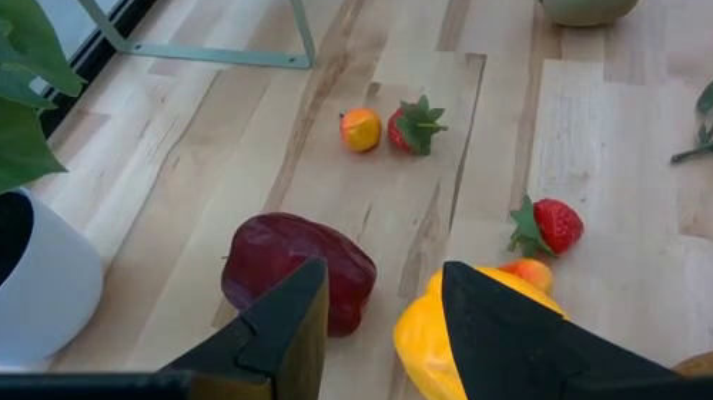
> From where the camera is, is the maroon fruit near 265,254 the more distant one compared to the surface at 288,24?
No
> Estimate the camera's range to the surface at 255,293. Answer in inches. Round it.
9in
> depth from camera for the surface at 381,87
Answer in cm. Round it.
38cm
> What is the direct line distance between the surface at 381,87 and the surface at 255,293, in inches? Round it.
8in
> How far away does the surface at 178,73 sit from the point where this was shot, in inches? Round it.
17in
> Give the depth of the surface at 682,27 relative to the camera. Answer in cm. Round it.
36cm
